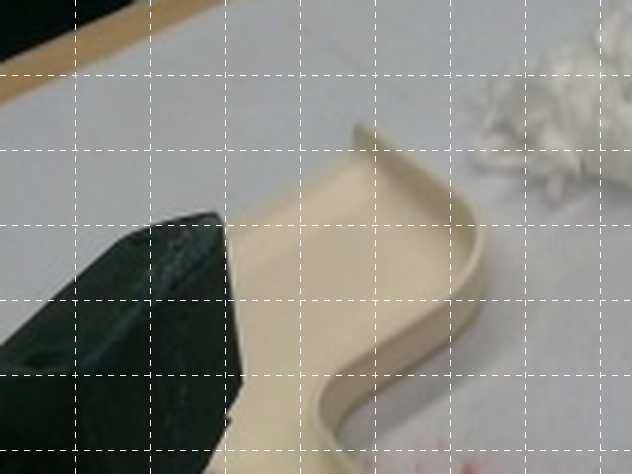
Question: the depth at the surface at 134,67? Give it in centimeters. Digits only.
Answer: 40.4

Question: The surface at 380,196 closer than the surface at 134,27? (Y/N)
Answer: Y

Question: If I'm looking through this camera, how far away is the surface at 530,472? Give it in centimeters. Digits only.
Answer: 18.0

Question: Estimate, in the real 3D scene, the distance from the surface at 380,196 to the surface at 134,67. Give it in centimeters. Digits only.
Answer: 17.8

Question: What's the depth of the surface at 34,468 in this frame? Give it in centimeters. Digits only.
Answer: 7.5

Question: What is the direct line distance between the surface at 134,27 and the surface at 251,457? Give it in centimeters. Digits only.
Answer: 34.0

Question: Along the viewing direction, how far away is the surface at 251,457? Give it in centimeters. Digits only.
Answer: 20.8

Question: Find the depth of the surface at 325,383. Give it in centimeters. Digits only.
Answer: 20.3

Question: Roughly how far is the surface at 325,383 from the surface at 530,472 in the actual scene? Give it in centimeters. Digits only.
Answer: 5.6

